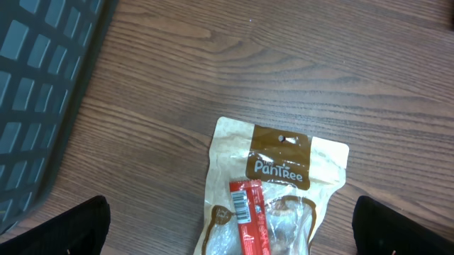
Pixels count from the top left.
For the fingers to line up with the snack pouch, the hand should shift 7.7 centimeters to the right.
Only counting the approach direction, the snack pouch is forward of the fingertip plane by 14.3 centimeters.
